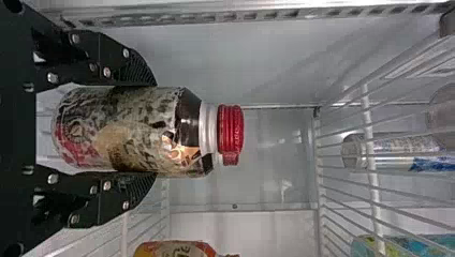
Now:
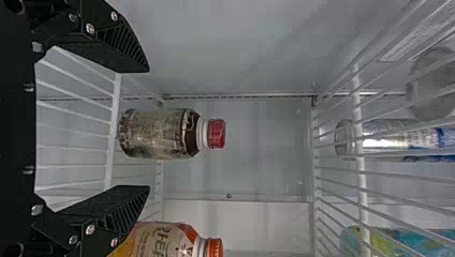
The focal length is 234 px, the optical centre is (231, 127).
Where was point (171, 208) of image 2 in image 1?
[179, 221]
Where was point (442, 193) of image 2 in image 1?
[435, 194]
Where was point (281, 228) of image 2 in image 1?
[288, 236]
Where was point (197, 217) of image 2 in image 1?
[206, 230]
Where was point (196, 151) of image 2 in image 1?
[211, 169]
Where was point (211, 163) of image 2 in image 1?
[217, 174]
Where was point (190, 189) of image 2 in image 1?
[196, 201]
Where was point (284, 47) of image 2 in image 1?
[299, 69]
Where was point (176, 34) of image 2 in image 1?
[197, 59]
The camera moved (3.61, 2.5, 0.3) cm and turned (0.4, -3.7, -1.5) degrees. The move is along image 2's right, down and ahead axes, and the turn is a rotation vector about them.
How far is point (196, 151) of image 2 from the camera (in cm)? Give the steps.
Match in image 1: (211, 169)
Lens distortion: small
Corrected for the turn = (211, 169) rotated by (-0.4, 3.7, 1.5) degrees = (225, 170)
Disparity in x = 225 − 196 = 29 px
Pixels from centre = 225 − 231 = -6 px
Depth = (focal length × move right − pixels from centre × move ahead) ÷ disparity = (234 × 3.61 − (-6) × 0.3) ÷ 29 = (844.74 − (-1.8)) ÷ 29 = 846.54 ÷ 29 = 29.2 cm
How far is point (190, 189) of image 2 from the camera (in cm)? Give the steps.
Match in image 1: (196, 201)
Lens distortion: small
Corrected for the turn = (196, 201) rotated by (-0.4, 3.7, 1.5) degrees = (209, 201)
Disparity in x = 209 − 190 = 19 px
Pixels from centre = 209 − 231 = -22 px
Depth = (focal length × move right − pixels from centre × move ahead) ÷ disparity = (234 × 3.61 − (-22) × 0.3) ÷ 19 = (844.74 − (-6.6)) ÷ 19 = 851.34 ÷ 19 = 44.8 cm
